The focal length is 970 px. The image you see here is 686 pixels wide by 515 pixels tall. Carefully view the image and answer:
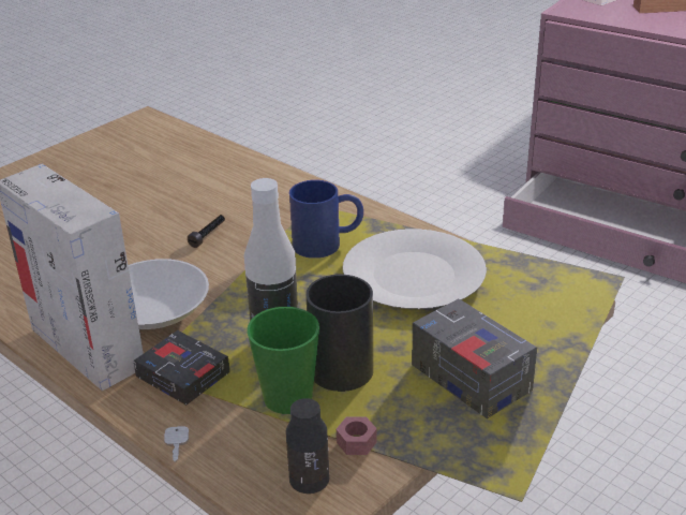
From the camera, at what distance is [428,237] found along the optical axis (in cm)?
139.6

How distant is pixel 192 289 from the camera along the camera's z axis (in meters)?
1.301

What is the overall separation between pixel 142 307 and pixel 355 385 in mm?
327

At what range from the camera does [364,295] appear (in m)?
1.138

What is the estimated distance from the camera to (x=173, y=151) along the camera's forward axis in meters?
1.678

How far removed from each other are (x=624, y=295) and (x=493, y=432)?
4.451ft

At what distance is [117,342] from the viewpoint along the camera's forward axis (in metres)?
1.137

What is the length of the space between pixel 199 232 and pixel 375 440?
492 millimetres

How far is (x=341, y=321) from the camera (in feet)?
3.562

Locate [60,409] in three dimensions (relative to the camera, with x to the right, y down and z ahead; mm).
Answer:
(-598, 321, 2035)

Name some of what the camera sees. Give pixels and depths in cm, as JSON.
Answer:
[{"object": "plate", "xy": [416, 267], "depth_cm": 134.9}, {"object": "mug", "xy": [342, 330], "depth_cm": 109.3}, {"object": "bottle", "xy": [307, 447], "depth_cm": 97.5}, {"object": "bolt", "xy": [198, 236], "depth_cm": 140.5}]

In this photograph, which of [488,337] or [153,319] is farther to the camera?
[153,319]

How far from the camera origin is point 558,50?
2428 millimetres

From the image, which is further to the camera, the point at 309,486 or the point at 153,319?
the point at 153,319

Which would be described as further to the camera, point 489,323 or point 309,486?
point 489,323

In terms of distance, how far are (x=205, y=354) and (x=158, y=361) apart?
0.057m

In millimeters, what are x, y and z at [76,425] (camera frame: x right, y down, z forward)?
(-552, 348, 1993)

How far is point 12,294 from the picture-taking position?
1.326 m
